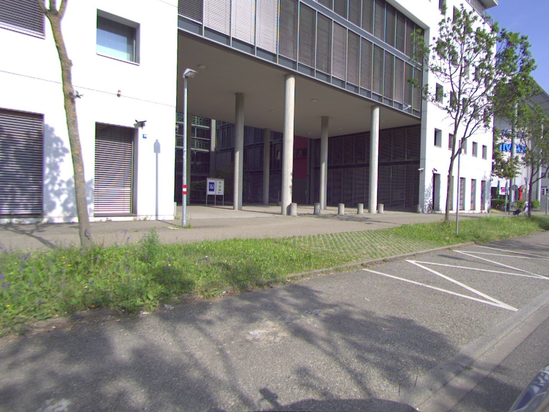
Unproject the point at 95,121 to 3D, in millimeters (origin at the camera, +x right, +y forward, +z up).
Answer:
(-5724, 10922, 2613)

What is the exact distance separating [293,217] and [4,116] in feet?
35.2

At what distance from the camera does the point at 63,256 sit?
4817mm

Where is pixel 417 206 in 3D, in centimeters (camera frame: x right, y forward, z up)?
(1194, 2831, -2)

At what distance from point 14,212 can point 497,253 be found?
13.8 metres

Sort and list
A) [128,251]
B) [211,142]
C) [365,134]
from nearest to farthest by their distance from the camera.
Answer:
1. [128,251]
2. [365,134]
3. [211,142]

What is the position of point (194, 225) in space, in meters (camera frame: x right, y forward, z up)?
(-2.53, 10.90, -0.61)

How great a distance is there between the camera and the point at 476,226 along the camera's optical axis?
48.2 feet

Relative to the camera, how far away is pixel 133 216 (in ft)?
38.6

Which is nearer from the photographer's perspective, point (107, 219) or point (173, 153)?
point (107, 219)

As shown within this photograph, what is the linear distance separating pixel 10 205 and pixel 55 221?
1.18 meters

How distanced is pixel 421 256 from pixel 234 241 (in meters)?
4.65

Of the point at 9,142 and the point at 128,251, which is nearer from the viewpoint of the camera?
the point at 128,251

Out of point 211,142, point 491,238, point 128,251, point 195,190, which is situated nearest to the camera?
point 128,251

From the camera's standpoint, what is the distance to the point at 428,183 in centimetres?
2601

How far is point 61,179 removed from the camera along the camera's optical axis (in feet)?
34.0

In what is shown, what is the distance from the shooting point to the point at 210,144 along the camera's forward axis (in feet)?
170

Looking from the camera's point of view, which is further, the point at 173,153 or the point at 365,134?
the point at 365,134

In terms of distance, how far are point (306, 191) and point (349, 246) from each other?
95.4 feet

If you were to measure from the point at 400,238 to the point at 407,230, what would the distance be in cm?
172

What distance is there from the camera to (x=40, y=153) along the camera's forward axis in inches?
403

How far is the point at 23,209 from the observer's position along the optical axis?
10074 mm

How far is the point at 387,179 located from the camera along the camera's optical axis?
3054 centimetres
